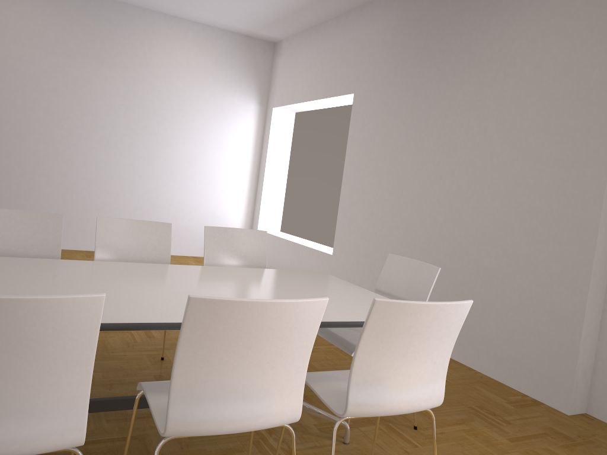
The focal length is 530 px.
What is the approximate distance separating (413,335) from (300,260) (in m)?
5.07

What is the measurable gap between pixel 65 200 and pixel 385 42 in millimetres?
4724

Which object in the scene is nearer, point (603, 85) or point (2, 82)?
point (603, 85)

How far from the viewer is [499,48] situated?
4310mm

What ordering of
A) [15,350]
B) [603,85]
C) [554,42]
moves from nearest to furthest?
[15,350]
[603,85]
[554,42]

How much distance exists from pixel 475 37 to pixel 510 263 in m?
1.99

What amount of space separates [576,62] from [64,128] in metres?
6.19

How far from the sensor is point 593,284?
11.4 feet

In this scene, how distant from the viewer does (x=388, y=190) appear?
5449mm

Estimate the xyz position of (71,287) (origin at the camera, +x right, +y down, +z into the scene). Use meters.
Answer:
(-1.00, 0.31, 2.27)

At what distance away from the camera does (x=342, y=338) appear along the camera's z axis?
115 inches

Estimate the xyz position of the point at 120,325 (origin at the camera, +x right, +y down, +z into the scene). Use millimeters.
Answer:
(-645, 384, 1848)

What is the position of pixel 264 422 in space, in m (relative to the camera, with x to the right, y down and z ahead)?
(-0.13, 0.68, 1.73)

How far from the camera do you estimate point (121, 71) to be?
7374mm

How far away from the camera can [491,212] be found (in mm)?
4229

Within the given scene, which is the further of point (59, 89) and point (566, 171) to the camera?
point (59, 89)

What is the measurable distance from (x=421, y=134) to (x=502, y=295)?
176 centimetres

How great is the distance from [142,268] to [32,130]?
199 inches

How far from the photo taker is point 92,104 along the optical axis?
724 centimetres

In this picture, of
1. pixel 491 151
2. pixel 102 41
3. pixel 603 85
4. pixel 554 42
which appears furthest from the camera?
pixel 102 41

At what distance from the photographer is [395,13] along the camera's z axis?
18.4 feet

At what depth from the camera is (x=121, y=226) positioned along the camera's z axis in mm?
3386

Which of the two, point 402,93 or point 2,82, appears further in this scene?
point 2,82
